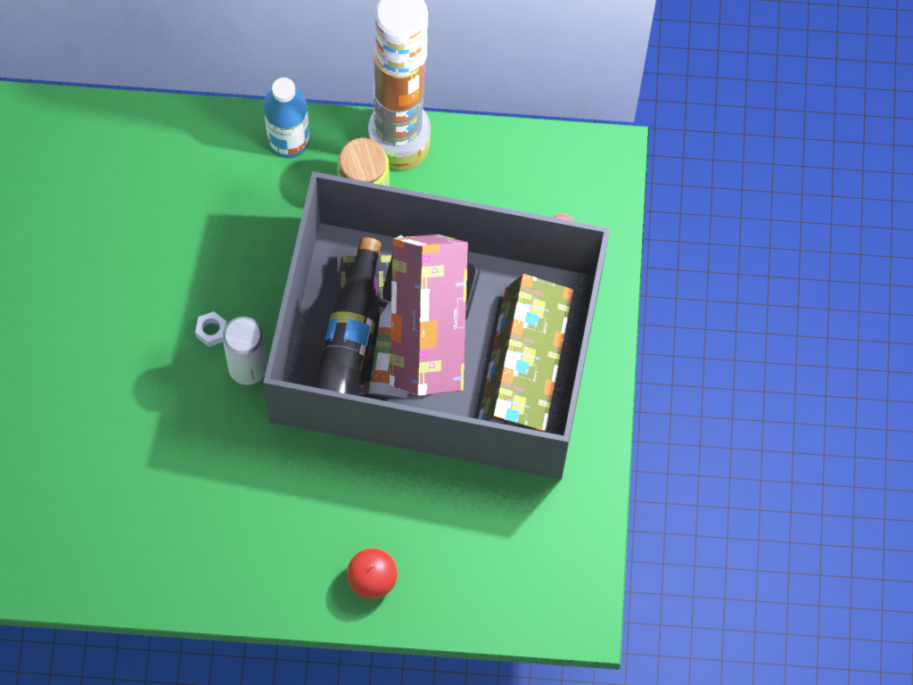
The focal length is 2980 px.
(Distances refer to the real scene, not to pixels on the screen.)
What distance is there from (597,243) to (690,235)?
0.853 m

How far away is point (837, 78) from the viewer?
4.892 m

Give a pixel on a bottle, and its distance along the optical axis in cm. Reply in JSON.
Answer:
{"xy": [351, 325], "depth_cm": 395.3}

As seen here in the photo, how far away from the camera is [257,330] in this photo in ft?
12.820

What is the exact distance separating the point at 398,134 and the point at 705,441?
0.919 meters

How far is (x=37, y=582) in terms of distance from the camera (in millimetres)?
3930

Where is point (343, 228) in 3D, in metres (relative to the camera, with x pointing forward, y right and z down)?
(4.097, -0.155, -0.156)

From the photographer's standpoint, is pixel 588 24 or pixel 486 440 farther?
pixel 588 24

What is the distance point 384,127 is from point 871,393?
1.090 m

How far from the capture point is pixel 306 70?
475.9 centimetres

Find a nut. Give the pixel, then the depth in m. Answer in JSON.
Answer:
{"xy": [209, 320], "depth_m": 4.041}

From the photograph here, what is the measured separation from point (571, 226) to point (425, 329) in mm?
257

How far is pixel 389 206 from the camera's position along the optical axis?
3.989m

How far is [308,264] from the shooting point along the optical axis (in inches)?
159.37

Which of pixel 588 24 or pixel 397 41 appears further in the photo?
pixel 588 24

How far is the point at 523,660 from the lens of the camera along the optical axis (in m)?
3.920

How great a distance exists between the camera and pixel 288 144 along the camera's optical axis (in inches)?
160.92

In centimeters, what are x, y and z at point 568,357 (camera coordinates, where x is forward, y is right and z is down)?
(404.1, 15.1, 2.0)

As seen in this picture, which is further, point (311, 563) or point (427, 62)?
point (427, 62)
